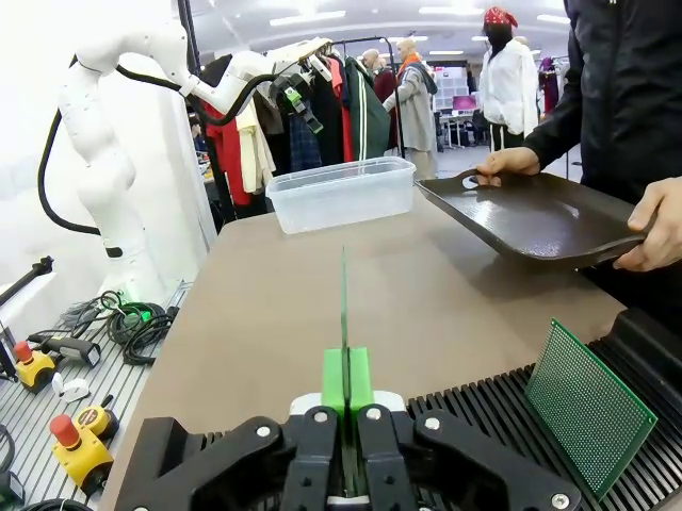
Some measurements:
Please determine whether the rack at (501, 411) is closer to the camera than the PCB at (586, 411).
No.
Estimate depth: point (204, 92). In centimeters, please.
86.2 cm, roughly.
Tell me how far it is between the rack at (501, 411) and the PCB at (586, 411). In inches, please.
Looks like 3.0 in.
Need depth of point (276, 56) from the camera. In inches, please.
Depth: 69.4 in.
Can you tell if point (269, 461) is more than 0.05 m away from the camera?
Yes.
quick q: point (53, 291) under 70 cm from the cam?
No.
